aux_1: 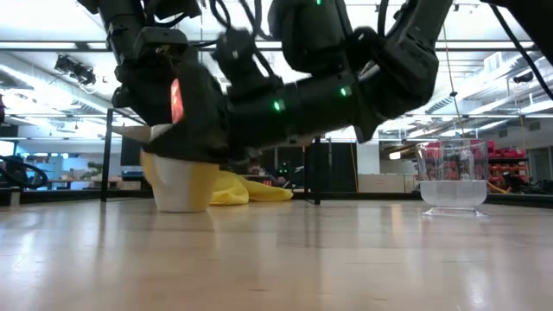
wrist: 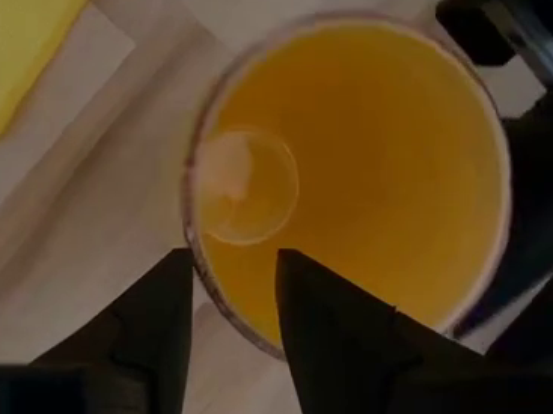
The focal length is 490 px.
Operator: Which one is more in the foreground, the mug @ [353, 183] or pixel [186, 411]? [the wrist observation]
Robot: the mug @ [353, 183]
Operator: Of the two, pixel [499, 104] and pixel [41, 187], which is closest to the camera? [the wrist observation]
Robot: pixel [41, 187]
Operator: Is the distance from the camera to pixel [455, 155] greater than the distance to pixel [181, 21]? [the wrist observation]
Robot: no
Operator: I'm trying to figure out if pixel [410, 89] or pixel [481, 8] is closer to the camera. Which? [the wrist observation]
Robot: pixel [410, 89]
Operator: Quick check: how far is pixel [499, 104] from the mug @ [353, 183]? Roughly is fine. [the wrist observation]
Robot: roughly 14 cm
